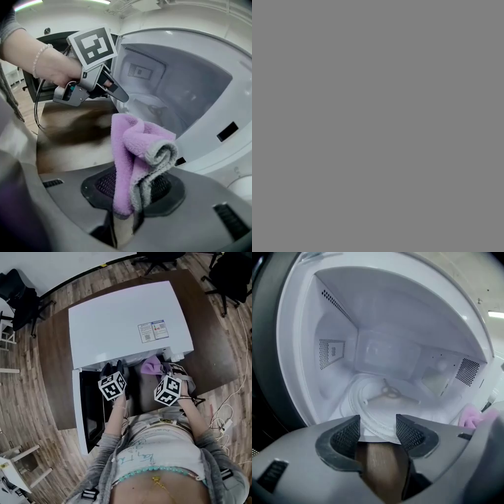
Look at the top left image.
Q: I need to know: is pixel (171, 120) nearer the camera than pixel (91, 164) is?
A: nope
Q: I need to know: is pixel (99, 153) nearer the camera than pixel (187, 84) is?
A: yep
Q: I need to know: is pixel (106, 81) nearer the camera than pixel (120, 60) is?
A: yep
